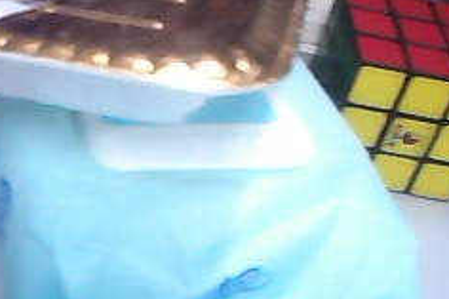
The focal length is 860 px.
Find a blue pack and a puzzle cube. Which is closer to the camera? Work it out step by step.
Blue pack: pixel (141, 267), depth ~ 22.3 cm
Puzzle cube: pixel (408, 65), depth ~ 31.2 cm
Depths: 22.3 < 31.2
Answer: blue pack
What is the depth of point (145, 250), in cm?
22.5
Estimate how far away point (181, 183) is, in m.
0.244
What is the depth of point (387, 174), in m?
0.336
